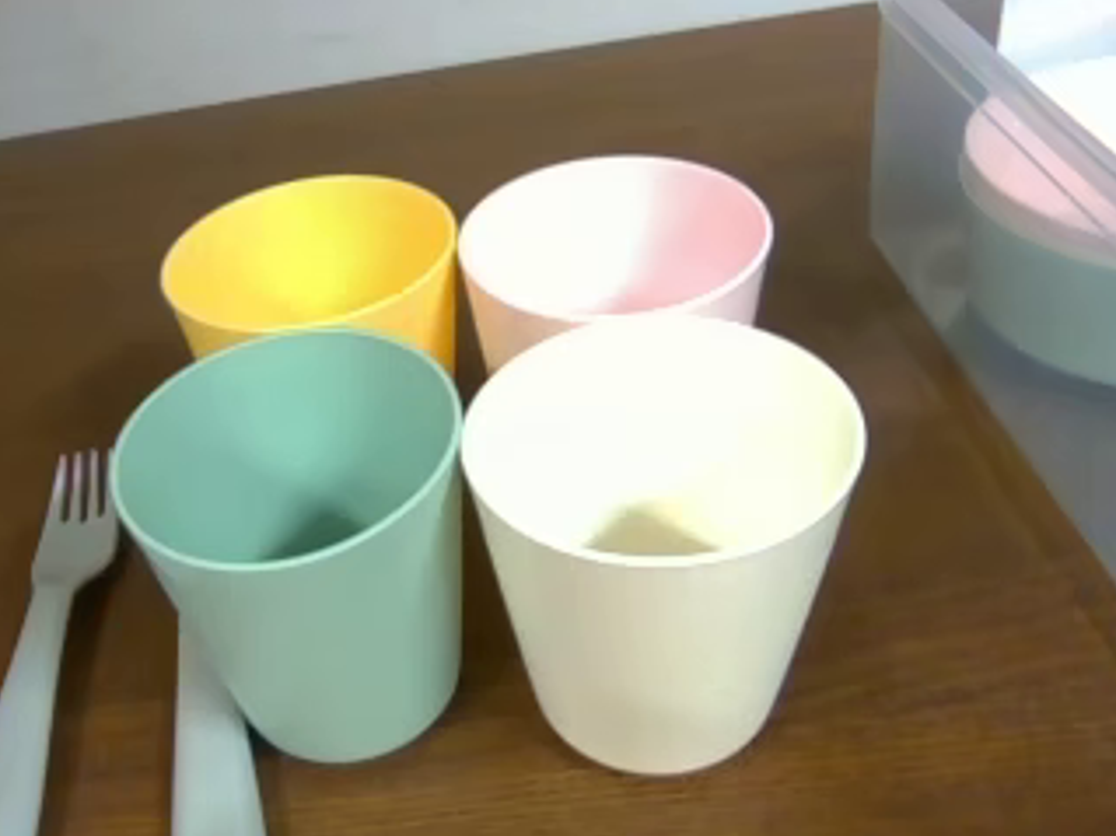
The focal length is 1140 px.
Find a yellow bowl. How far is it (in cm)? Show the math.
Position in the image: (327, 250)
Opposite edges: (170, 257), (453, 277)
Apparent size = sqrt((453 - 170)**2 + (277 - 257)**2) = 284 px
Physical size ~ 7.9 cm
Distance from the camera = focal length * physical size / apparent size = 1140 * 7.9 / 284 = 31.7 cm
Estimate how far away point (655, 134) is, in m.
0.496
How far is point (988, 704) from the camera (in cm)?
26.6
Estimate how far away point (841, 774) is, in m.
0.259
